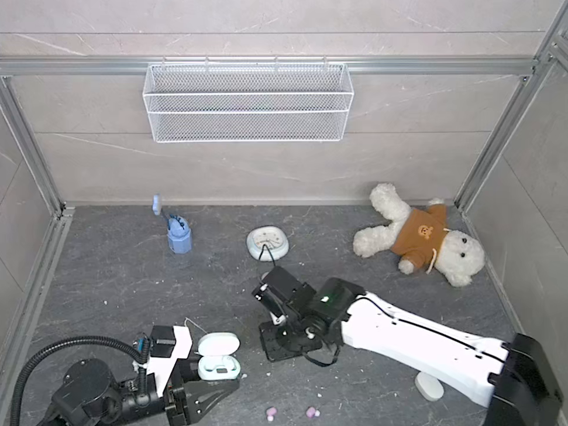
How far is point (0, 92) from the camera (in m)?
0.958
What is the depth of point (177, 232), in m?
1.063
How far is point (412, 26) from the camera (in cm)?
88.4
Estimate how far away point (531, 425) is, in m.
0.432
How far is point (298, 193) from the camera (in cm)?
124.1
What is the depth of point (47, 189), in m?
1.202
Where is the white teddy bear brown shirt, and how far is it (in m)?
(423, 236), 1.057 m
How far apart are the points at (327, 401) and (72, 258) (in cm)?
72.1
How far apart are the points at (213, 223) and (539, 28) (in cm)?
86.1
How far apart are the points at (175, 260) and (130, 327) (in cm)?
20.7
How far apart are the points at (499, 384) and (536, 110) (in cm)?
82.8
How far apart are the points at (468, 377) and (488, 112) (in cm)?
83.4
